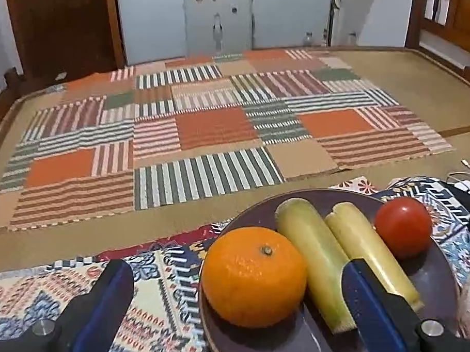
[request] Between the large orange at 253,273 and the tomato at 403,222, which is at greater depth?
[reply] tomato
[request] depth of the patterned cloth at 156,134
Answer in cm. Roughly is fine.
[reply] 76
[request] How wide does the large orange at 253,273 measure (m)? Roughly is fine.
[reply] 0.06
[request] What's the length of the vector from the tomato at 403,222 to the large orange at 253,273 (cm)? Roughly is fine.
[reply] 12
